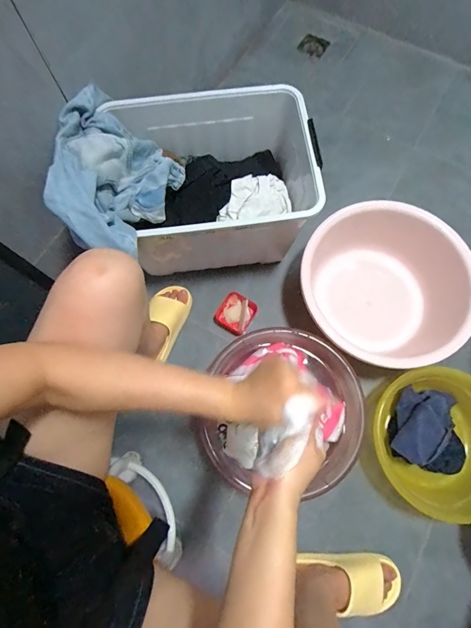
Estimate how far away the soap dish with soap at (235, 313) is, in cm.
84.9
